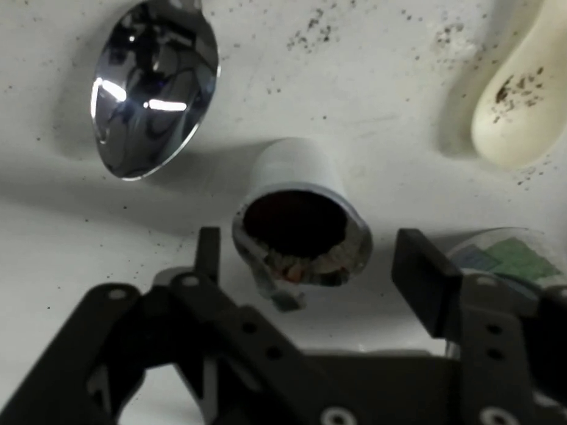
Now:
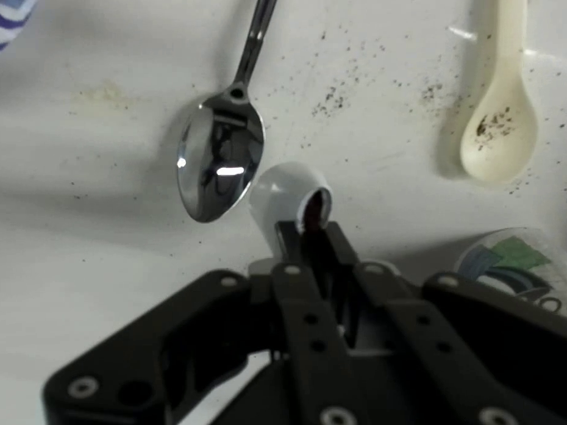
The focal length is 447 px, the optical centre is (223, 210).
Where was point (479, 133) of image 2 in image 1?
[498, 100]
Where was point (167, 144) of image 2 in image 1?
[83, 63]
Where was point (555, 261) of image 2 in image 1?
[565, 272]
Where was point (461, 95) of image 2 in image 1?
[485, 44]
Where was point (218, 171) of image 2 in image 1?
[150, 103]
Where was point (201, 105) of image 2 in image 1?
[132, 8]
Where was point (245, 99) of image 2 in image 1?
[196, 8]
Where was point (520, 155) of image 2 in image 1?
[544, 134]
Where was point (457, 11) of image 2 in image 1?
out of view
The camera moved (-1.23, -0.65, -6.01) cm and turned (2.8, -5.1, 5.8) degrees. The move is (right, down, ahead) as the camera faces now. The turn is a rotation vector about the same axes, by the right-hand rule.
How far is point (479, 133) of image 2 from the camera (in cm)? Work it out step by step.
Match in image 1: (498, 100)
Lens distortion: small
Without the rotation = (498, 100) rotated by (-2.8, 5.1, -5.8) degrees = (540, 87)
Shift in x = 540 - 479 = 61 px
Pixels from centre = 540 - 223 = 317 px
Depth = (focal length * move right - pixels from centre * move ahead) / shift = (447 * (-1.23) - 317 * (-6.01)) / 61 = (-549.81 - (-1905.17)) / 61 = 1355.36 / 61 = 22.2 cm
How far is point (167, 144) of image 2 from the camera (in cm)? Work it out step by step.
Match in image 1: (83, 63)
Lens distortion: small
Without the rotation = (83, 63) rotated by (-2.8, 5.1, -5.8) degrees = (115, 102)
Shift in x = 115 - 167 = -52 px
Pixels from centre = 115 - 223 = -108 px
Depth = (focal length * move right - pixels from centre * move ahead) / shift = (447 * (-1.23) - (-108) * (-6.01)) / (-52) = (-549.81 - 649.08) / (-52) = -1198.89 / (-52) = 23.1 cm
